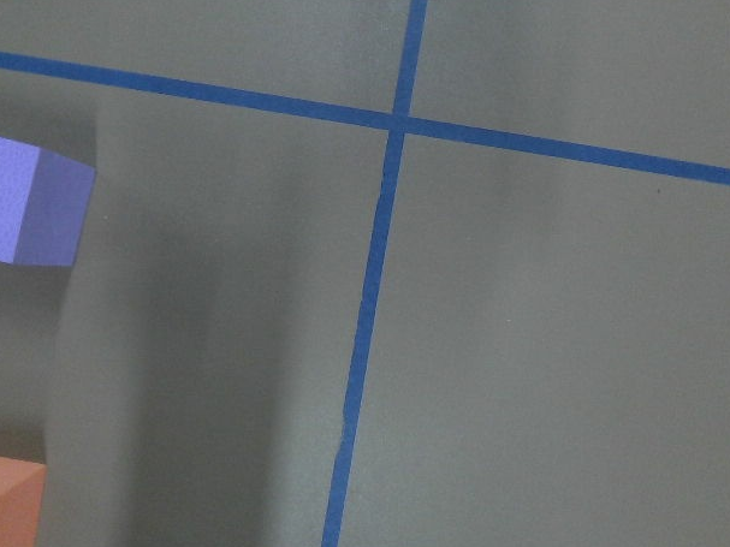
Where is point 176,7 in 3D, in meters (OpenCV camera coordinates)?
(-0.115, -0.161, 0.334)

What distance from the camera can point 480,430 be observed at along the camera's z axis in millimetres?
340

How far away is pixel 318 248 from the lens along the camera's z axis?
33.7 cm

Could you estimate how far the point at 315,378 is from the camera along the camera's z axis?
13.31 inches

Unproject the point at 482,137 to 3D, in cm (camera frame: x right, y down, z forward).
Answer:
(7.2, -8.3, 33.8)

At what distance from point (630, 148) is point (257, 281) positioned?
0.24 metres

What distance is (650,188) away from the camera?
0.34 meters

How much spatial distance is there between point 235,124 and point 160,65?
0.189 feet

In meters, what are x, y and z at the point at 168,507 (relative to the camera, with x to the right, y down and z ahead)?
(-0.119, 0.143, 0.337)

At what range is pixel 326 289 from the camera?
1.108ft

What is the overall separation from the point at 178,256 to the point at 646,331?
289 millimetres

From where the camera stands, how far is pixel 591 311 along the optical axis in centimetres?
34.1

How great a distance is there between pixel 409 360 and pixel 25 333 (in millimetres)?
233

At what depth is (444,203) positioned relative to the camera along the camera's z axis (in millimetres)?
338

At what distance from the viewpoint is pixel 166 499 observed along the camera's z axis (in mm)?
337

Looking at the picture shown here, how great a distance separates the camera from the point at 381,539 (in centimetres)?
34.0

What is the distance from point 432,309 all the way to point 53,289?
230mm

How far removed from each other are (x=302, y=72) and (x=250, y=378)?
188 mm
